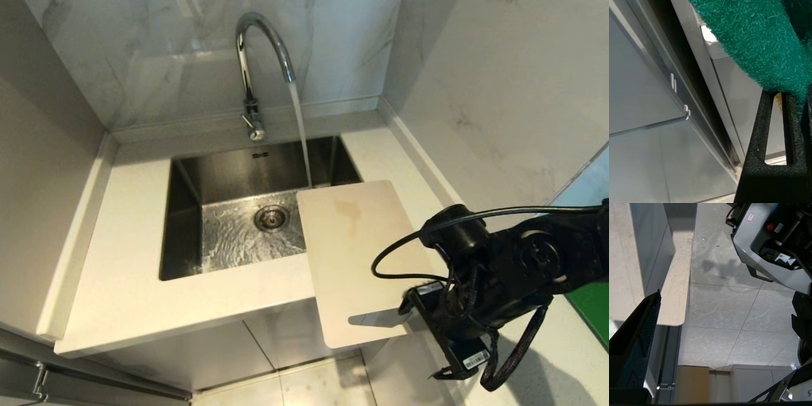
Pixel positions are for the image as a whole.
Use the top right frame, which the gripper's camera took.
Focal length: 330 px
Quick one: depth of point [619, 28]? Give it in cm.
25.9 cm.
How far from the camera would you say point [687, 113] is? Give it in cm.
42.9 cm.
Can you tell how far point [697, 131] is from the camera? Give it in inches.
19.5 in.
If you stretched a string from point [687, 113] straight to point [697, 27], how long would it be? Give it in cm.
10.9 cm.
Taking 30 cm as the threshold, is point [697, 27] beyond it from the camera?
Yes.
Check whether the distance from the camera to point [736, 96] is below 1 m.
Yes.
